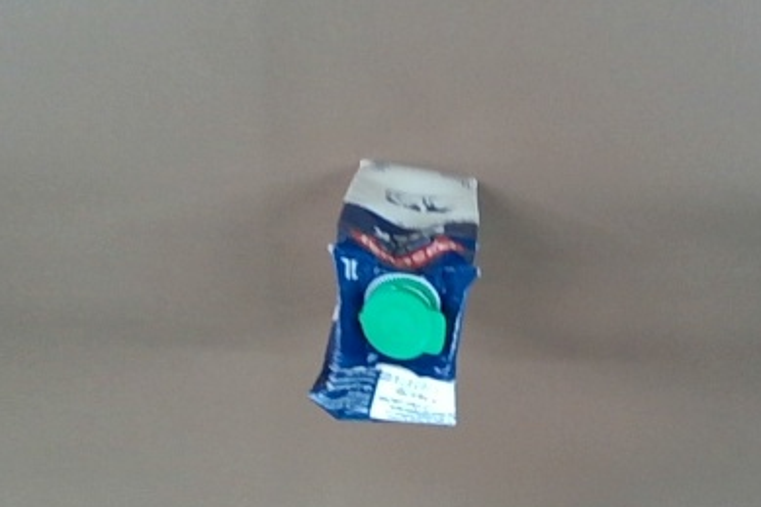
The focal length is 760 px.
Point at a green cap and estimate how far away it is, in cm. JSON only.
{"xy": [403, 322], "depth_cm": 30.4}
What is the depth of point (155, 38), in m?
0.448
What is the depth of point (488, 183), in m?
0.482
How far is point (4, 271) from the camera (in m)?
0.498
